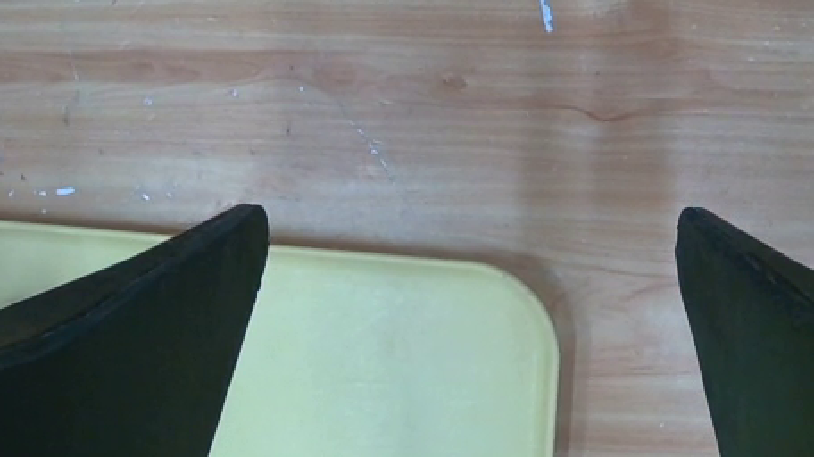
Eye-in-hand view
To line the gripper up with the yellow tray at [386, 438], it needs to move 3.8 centimetres left.
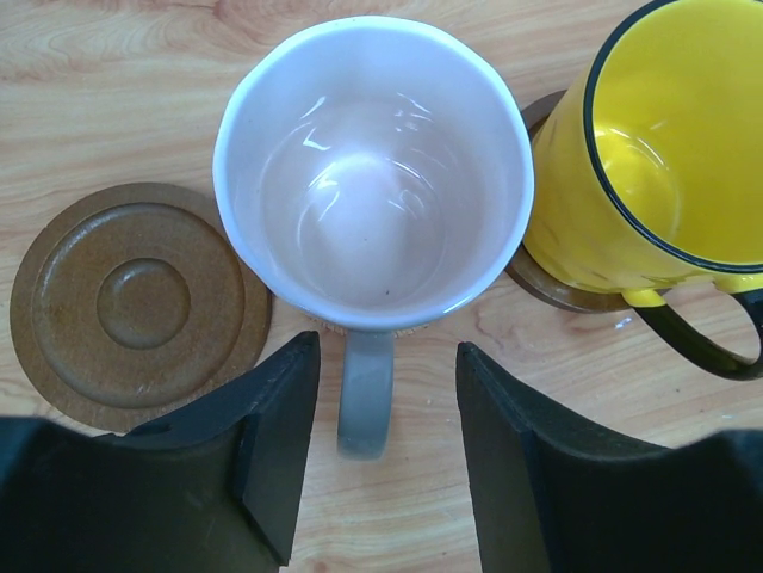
To line the gripper up with the yellow mug, it needs to move 11.7 centimetres right.
